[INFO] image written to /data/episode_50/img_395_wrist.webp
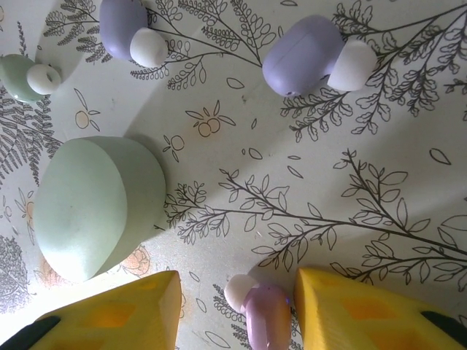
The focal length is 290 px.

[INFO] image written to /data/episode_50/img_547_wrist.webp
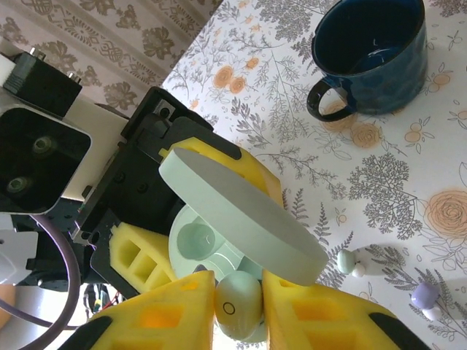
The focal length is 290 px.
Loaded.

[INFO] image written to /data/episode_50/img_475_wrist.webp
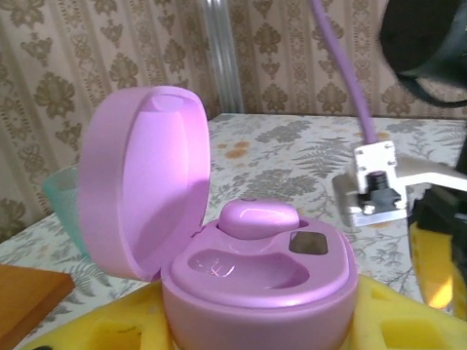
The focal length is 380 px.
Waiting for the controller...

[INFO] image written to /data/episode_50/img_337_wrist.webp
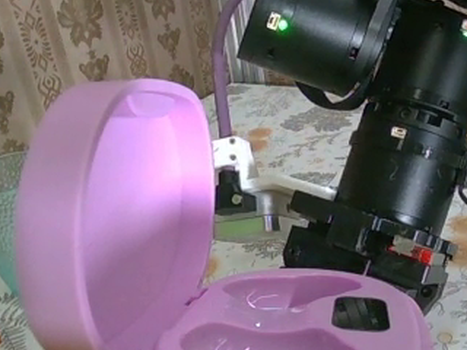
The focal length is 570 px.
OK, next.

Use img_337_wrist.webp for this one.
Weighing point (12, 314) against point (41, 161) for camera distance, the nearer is point (41, 161).
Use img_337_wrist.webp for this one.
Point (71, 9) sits 0.676 m from the camera.
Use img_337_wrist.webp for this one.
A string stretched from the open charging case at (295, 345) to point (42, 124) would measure 0.042 m.
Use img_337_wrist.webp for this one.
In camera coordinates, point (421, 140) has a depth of 0.257 m.
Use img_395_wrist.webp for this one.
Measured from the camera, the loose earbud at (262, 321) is 0.087 m away.
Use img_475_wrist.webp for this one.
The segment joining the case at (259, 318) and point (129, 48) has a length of 0.709 m.
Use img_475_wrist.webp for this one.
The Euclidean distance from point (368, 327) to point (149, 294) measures 0.046 m.
